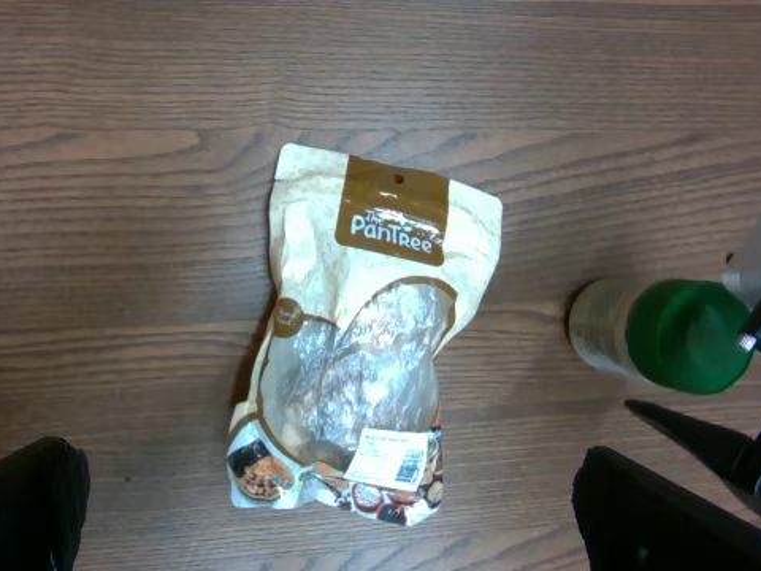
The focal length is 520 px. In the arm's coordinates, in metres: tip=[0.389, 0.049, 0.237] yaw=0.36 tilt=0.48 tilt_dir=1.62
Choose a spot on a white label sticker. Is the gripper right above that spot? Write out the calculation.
White label sticker: at (390, 459)
Where the gripper would land: (270, 341)
Offset right in the image ≈ 0.073 m
Offset up in the image ≈ -0.072 m
Image right, in the arm's axes = (cos(yaw), sin(yaw)) = (cos(0.36), sin(0.36)) = (0.936, 0.352)
Image up, in the arm's axes = (-sin(yaw), cos(yaw)) = (-0.352, 0.936)
Move = offset right * image right + offset up * image up = 0.073 * (0.936, 0.352) + (-0.072) * (-0.352, 0.936) = (0.094, -0.042) m
New position = tip + move = (0.389, 0.049) + (0.094, -0.042) = (0.483, 0.007) m
Length of the move = sqrt(0.094^2 + (-0.042)^2) = 0.103 m
Lined up (within 0.02 m)? 0.103 >= 0.02, so no
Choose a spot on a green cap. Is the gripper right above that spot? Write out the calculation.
Green cap: at (690, 316)
Where the gripper would land: (270, 341)
Offset right in the image ≈ 0.224 m
Offset up in the image ≈ 0.019 m
Image right, in the arm's axes = (cos(yaw), sin(yaw)) = (cos(0.36), sin(0.36)) = (0.936, 0.352)
Image up, in the arm's axes = (-sin(yaw), cos(yaw)) = (-0.352, 0.936)
Move = offset right * image right + offset up * image up = 0.224 * (0.936, 0.352) + 0.019 * (-0.352, 0.936) = (0.203, 0.097) m
New position = tip + move = (0.389, 0.049) + (0.203, 0.097) = (0.592, 0.146) m
Length of the move = sqrt(0.203^2 + 0.097^2) = 0.225 m
Lined up (within 0.02 m)? 0.225 >= 0.02, so no
